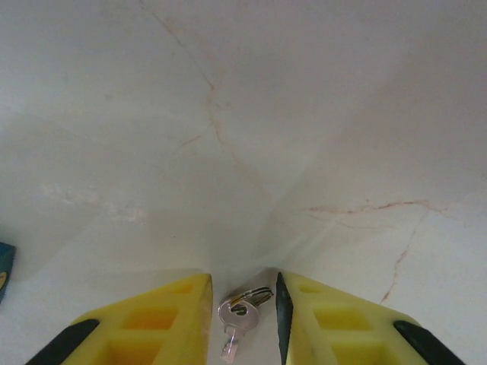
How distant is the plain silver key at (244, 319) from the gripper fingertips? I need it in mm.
15
